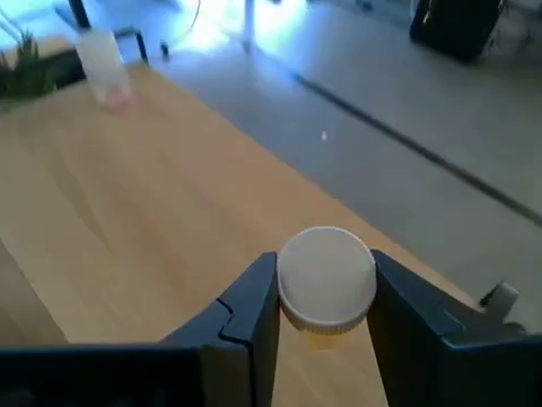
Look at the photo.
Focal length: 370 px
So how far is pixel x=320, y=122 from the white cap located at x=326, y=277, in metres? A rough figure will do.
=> Around 1.79 metres.
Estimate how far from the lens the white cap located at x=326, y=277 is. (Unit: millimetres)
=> Around 90 millimetres.
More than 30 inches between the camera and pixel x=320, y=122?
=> Yes.
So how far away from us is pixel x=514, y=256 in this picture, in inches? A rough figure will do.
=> Around 54 inches.
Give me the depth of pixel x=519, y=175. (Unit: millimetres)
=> Around 1641 millimetres.
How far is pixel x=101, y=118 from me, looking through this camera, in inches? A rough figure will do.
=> Around 13 inches.
